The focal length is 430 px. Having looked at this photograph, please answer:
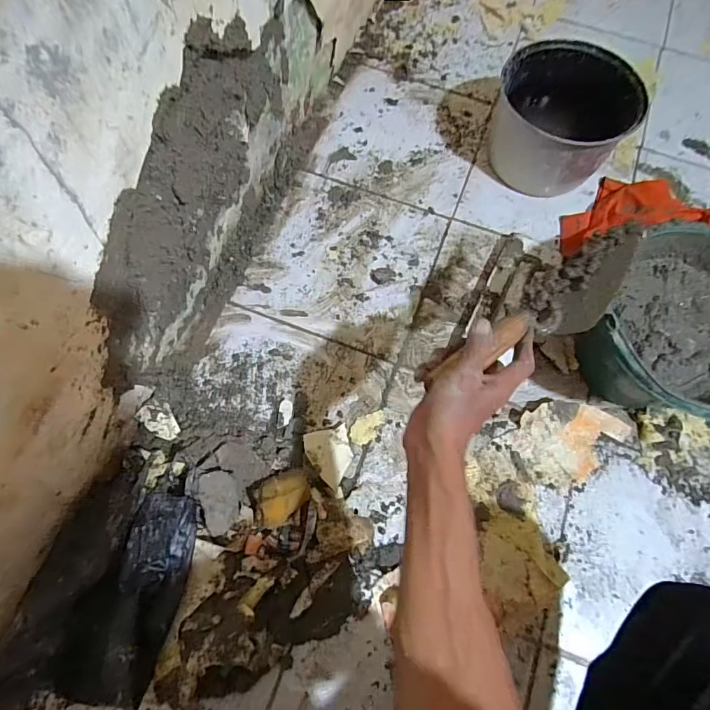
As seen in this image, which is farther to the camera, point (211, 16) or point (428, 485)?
point (211, 16)

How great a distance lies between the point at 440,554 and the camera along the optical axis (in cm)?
35.4

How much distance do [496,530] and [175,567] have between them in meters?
0.414

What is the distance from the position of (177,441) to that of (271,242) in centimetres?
36.7

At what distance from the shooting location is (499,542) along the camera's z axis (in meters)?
0.565

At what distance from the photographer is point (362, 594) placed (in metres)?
0.578

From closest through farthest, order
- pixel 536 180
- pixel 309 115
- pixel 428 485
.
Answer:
1. pixel 428 485
2. pixel 536 180
3. pixel 309 115

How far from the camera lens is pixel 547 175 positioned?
2.458 ft

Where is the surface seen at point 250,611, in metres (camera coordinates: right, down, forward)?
(-0.126, 0.308, 0.515)

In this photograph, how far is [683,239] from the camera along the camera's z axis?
0.605 m

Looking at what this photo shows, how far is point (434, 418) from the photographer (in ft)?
1.256

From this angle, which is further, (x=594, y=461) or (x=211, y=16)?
(x=594, y=461)

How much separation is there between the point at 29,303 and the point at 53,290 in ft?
0.080

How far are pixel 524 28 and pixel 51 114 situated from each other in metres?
1.040

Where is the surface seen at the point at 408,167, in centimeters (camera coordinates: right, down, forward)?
(10.3, -35.9, 82.3)

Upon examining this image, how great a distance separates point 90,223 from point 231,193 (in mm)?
303

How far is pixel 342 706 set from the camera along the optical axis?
538 millimetres

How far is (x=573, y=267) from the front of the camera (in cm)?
49.2

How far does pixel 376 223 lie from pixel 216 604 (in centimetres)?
63.9

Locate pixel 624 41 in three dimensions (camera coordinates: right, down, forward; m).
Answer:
(0.599, -0.696, 0.953)

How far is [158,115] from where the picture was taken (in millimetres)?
433

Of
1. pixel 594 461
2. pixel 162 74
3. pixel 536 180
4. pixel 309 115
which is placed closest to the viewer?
pixel 162 74

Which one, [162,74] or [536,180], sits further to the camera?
[536,180]
